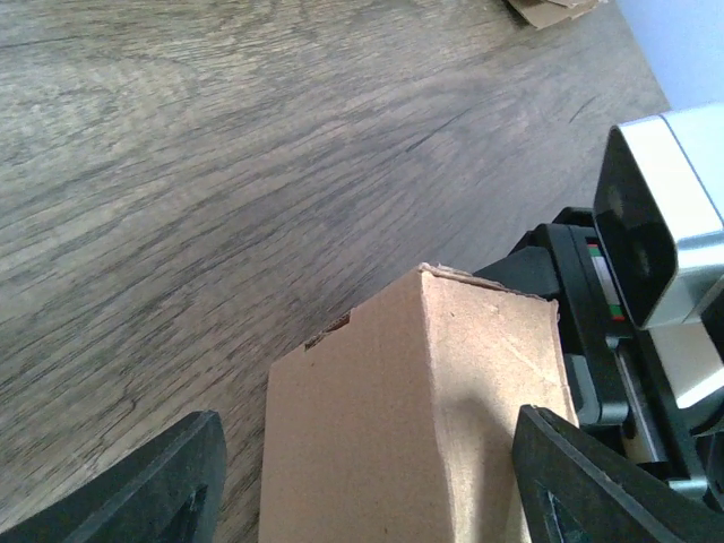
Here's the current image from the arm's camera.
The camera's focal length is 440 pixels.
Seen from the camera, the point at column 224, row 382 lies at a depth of 6.3 inches.
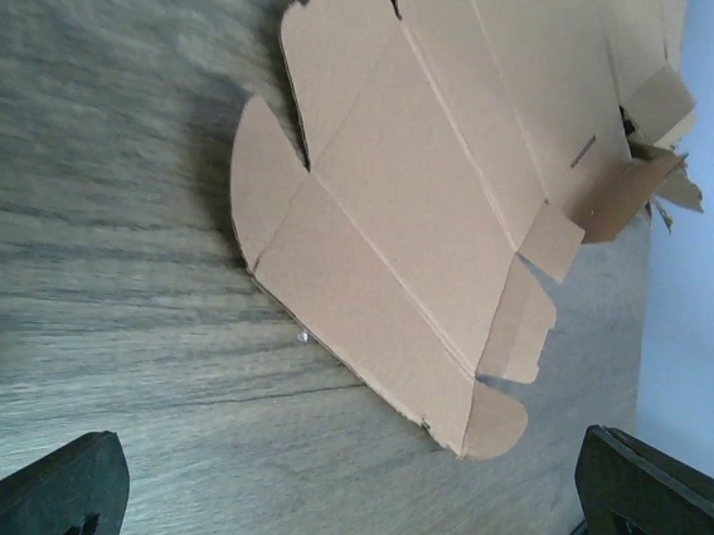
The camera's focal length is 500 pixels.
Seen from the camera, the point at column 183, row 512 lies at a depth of 5.9 inches.
